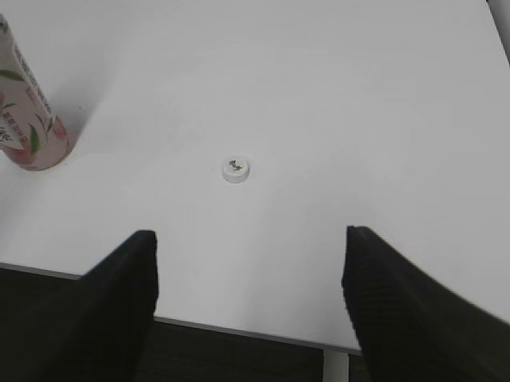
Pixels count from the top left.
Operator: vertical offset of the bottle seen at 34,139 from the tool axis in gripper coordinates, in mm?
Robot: The gripper should go 53 mm down.
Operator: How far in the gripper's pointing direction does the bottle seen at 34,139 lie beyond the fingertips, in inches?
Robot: About 11 in along the axis.
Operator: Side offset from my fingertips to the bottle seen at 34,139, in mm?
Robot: Should be 207 mm to the left.
